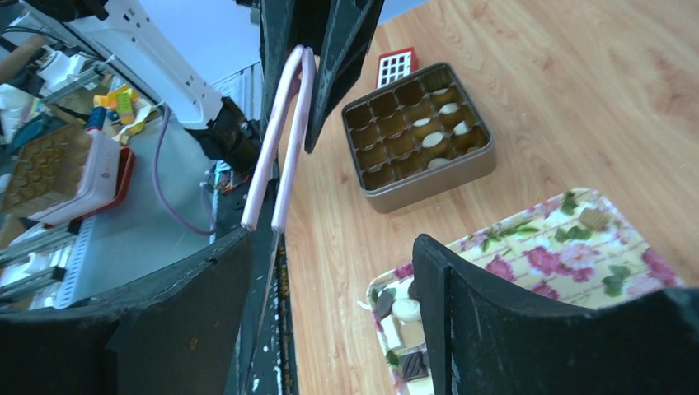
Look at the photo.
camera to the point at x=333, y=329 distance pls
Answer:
0.456 meters
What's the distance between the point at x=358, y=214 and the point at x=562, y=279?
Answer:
0.268 meters
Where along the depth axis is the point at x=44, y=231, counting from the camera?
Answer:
0.807 meters
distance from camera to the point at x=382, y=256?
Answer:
0.480 meters
